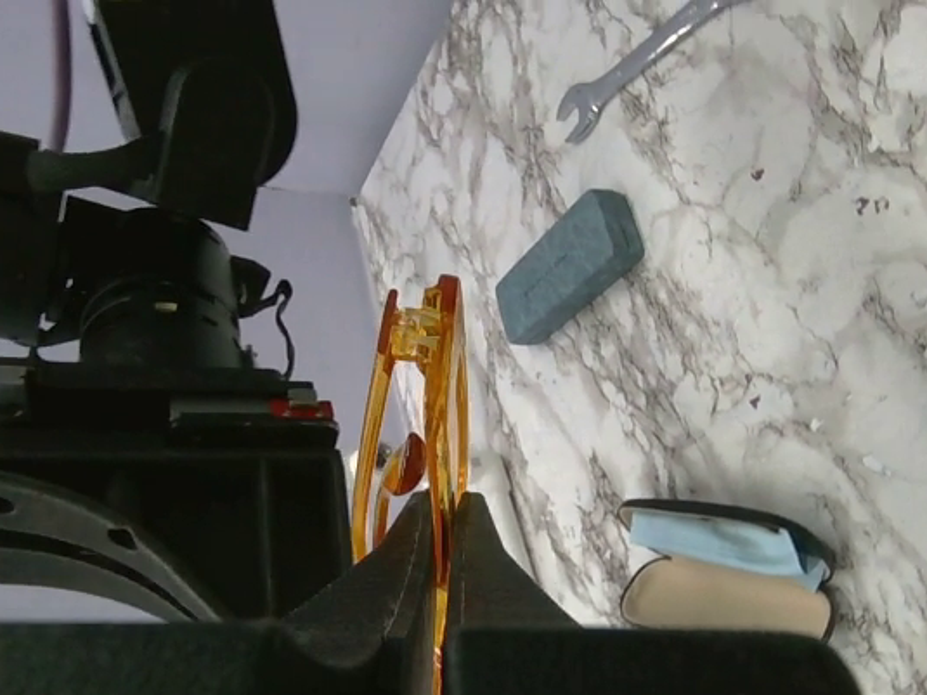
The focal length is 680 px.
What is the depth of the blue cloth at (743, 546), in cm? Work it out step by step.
Real span ≈ 14.2 cm
Opposite edges: (631, 519), (828, 567)
Span in pixels = √((828 − 631)² + (567 − 519)²) = 203 px
Distance = focal length × real span / span in pixels = 680 × 14.2 / 203 = 47.6 cm
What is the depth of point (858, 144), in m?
0.396
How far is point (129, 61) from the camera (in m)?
0.218
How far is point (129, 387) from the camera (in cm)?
19.3
